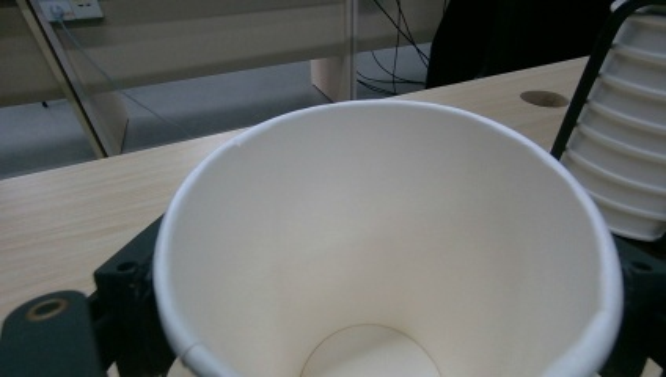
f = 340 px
How far is the point at column 622, row 126 from where the picture was taken? Use a full sentence.
From where the picture was taken, the point at column 622, row 126 is about 16.3 centimetres away.
Check: the point at column 647, row 146 nearer than 40 centimetres to camera?
yes
In this picture, how far from the camera is the point at column 346, row 215? Use a full sentence.
From the viewpoint of this photo, the point at column 346, row 215 is 12.4 centimetres away.
nearer the camera? the point at column 299, row 211 or the point at column 115, row 88
Use a full sentence.
Comparing the point at column 299, row 211 with the point at column 115, row 88, the nearer to the camera is the point at column 299, row 211.
How far is the point at column 57, row 107 located from the point at column 299, row 211? Use a full sentence.
The point at column 57, row 107 and the point at column 299, row 211 are 252.0 centimetres apart.
In this picture, how far from the camera is the point at column 57, row 107? Use a full sentence.
The point at column 57, row 107 is at a depth of 198.7 centimetres.
Using depth, how far is the point at column 346, row 215 from the point at column 115, row 88? Use a full sentence.
In the real scene, the point at column 346, row 215 and the point at column 115, row 88 are separated by 157.5 centimetres, point to point.
Looking at this photo, what's the depth of the point at column 57, row 36? Use a full sentence.
In this image, the depth of the point at column 57, row 36 is roughly 119.4 centimetres.
